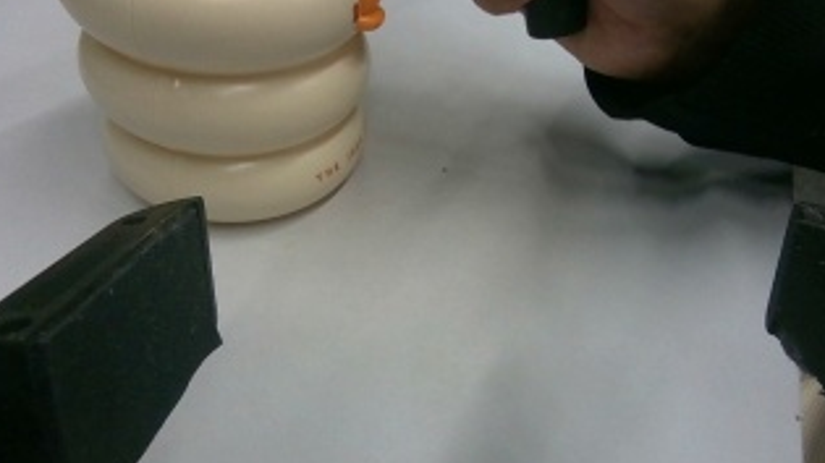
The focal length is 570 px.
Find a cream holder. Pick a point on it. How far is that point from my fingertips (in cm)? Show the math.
Where the fingertips would meet: at (485, 237), depth ~ 11.4 cm
Cream holder: at (223, 48), depth ~ 16.5 cm
Ahead = object depth - fingertip depth = 16.5 - 11.4 = 5.1 cm
Right of the fingertips ~ -7.2 cm
Down from the fingertips ~ -5.2 cm
Total distance = sqrt(ahead**2 + right**2 + down**2) = sqrt(5.1**2 + (-7.2)**2 + (-5.2)**2) = 10.2 cm
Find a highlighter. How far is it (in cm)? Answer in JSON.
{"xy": [553, 11], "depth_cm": 20.7}
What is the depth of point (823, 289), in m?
0.077
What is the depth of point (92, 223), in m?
0.211
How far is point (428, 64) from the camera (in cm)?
33.6
